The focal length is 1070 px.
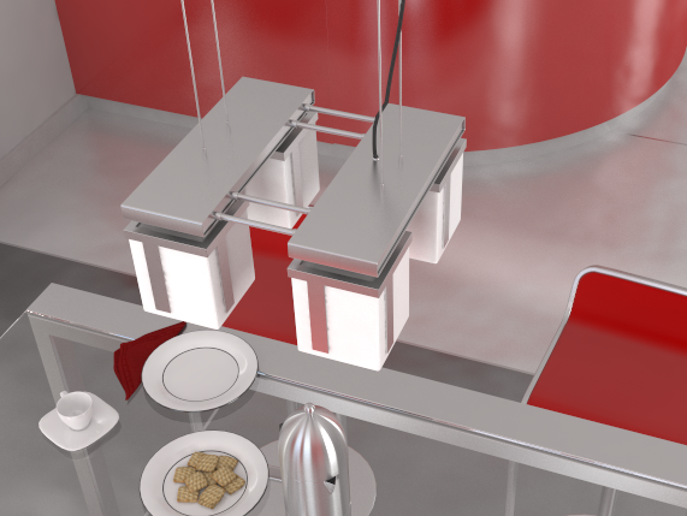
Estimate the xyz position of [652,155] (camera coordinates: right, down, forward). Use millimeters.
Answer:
(1252, -414, 4290)

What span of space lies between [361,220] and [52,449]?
3.21ft

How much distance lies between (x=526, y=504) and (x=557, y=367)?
0.65 m

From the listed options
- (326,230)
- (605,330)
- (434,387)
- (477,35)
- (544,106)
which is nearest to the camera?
(326,230)

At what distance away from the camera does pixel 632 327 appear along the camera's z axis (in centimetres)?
240

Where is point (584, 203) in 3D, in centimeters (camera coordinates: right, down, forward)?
(92, -21, 405)

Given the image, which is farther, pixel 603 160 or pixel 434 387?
pixel 603 160

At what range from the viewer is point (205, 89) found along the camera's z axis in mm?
4365

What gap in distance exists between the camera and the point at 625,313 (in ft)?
7.90

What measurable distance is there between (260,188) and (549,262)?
2.57 metres

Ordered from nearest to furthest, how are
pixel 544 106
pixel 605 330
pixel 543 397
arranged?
pixel 543 397
pixel 605 330
pixel 544 106

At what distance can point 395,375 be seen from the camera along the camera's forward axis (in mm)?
1977

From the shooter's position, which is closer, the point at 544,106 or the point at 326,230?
the point at 326,230

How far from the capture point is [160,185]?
120cm

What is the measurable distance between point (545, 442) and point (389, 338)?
759 mm

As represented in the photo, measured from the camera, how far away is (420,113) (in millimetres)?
1302

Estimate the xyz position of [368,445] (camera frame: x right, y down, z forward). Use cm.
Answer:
(4, 33, 185)

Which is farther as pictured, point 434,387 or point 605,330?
point 605,330

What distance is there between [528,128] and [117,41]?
1.70m

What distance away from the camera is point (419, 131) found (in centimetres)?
127

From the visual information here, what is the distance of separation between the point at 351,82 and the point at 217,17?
22.7 inches

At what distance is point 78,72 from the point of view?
4.58m

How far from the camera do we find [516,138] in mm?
4189
